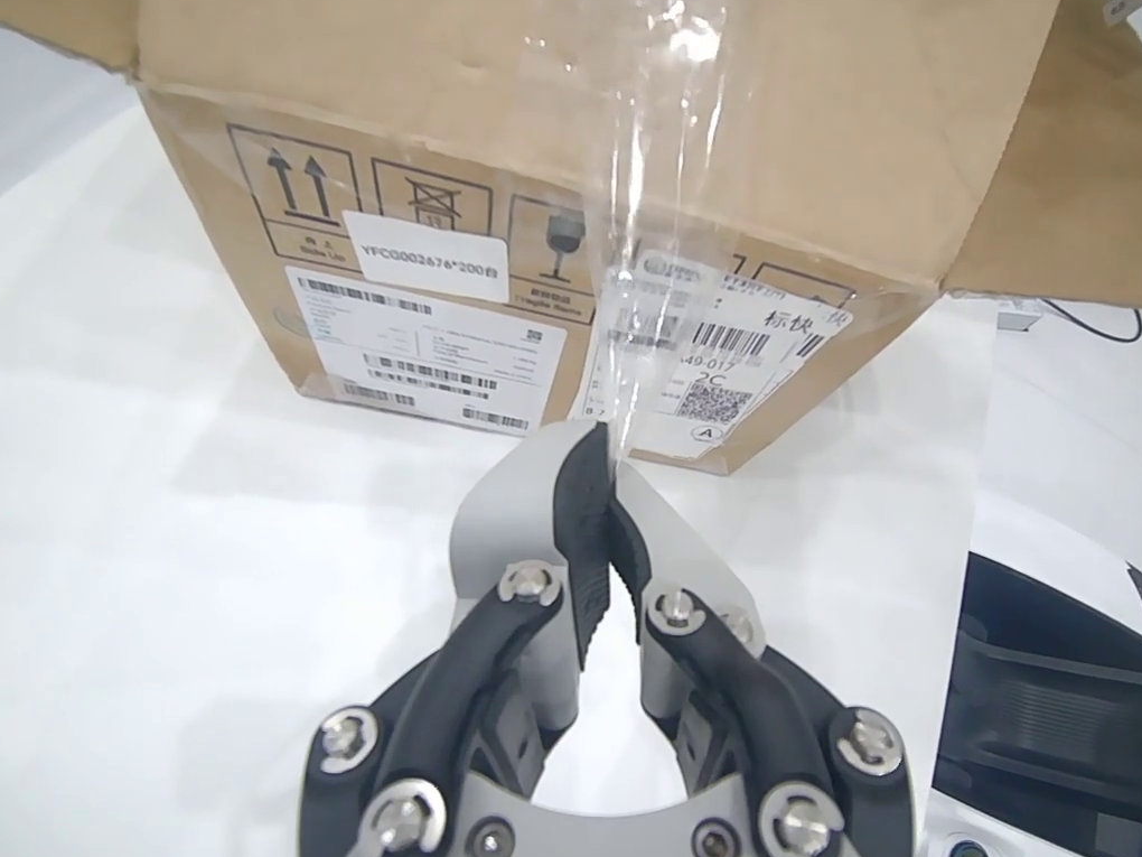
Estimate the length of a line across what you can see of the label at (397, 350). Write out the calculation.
Actual size: about 10.2 cm
Opposite edges: (308, 330), (551, 385)
Size in the image = sqrt((551 - 308)^2 + (385 - 330)^2) = 249 px
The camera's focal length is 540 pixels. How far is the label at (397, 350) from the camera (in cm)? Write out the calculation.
Distance from the camera = focal length * actual size / size in the image = 540 * 10.2 / 249 = 22.1 cm
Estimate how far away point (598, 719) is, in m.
0.244
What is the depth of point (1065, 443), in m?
1.303
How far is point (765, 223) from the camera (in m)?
0.153
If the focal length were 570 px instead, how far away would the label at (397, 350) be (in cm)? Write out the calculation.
Distance from the camera = focal length * actual size / size in the image = 570 * 10.2 / 249 = 23.3 cm
